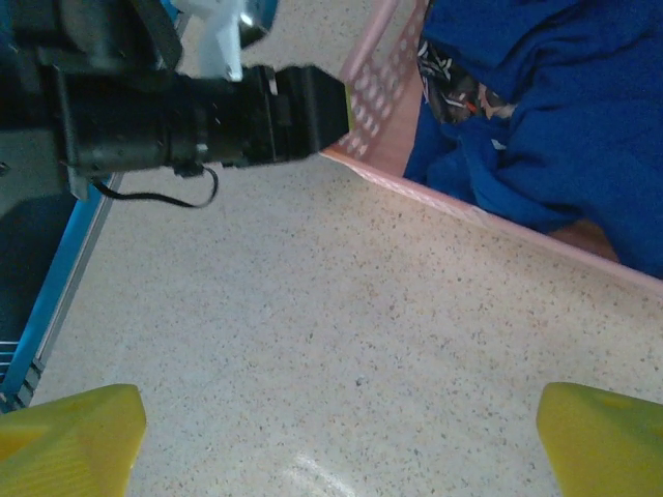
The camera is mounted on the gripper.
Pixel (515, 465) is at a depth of 11 inches.
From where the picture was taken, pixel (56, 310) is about 24 inches away.
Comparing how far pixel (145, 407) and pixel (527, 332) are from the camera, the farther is pixel (145, 407).
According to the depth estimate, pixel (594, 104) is 9 inches from the camera.
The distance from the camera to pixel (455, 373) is 13 inches.
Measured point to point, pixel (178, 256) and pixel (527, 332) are 15 inches apart.
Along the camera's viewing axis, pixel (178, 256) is 20 inches out.
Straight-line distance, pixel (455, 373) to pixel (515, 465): 3 inches.
